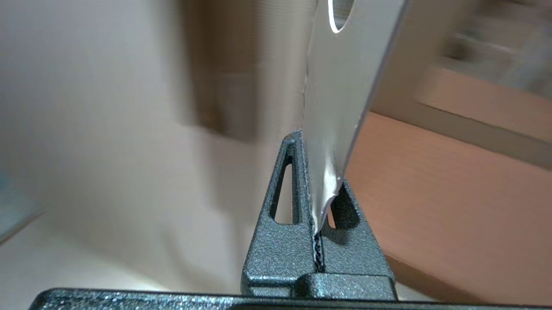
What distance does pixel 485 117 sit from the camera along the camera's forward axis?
739 millimetres

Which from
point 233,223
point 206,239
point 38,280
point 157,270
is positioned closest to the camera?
point 233,223

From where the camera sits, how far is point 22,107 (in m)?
0.431

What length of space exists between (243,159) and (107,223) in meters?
0.577

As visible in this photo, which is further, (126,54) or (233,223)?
(233,223)

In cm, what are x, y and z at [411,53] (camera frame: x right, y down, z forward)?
(33.9, -26.3, 68.9)

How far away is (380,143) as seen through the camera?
2.435 feet

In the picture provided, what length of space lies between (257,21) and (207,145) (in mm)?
153

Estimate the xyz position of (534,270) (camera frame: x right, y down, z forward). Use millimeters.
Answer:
(498, 215, 531)

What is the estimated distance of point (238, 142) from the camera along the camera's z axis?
10.25 inches

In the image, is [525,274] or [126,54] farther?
[525,274]

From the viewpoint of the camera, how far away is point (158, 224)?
1.719ft

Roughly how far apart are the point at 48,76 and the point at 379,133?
28.04 inches

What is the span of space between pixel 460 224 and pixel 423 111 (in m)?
0.334

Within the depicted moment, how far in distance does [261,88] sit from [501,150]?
835mm

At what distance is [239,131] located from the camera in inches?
9.60

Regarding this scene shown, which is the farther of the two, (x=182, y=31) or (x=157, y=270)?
(x=157, y=270)

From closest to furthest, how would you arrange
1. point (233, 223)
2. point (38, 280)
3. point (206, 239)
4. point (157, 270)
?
point (233, 223)
point (206, 239)
point (157, 270)
point (38, 280)

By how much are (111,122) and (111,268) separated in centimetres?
86.0

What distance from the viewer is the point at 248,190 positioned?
31.6 cm

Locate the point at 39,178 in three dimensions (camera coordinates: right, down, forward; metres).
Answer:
(-0.580, 0.050, 0.676)

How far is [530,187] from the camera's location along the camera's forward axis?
2.217 feet

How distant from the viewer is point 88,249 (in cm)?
101.8
